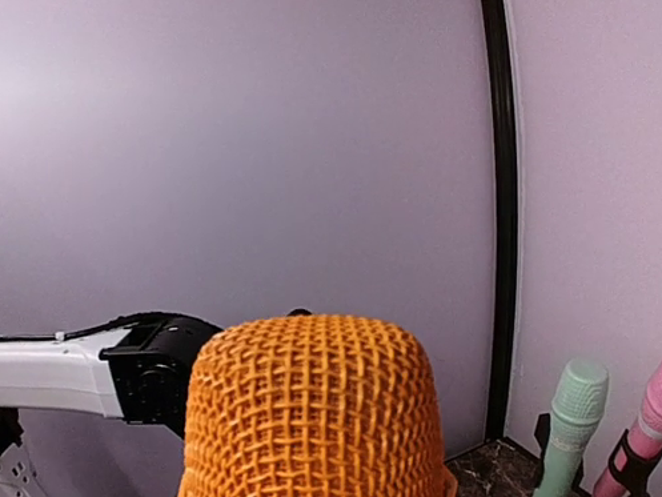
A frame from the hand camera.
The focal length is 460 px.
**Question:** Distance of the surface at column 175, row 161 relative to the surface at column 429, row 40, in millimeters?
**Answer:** 441 mm

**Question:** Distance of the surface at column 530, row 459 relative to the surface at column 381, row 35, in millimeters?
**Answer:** 792 mm

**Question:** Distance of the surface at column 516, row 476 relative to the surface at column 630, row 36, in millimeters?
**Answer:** 741 mm

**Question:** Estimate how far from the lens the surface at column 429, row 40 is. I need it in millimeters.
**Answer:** 679 mm

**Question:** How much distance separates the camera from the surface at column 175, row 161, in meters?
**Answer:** 0.564 m

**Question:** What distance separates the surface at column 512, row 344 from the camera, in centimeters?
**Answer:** 83.0 cm

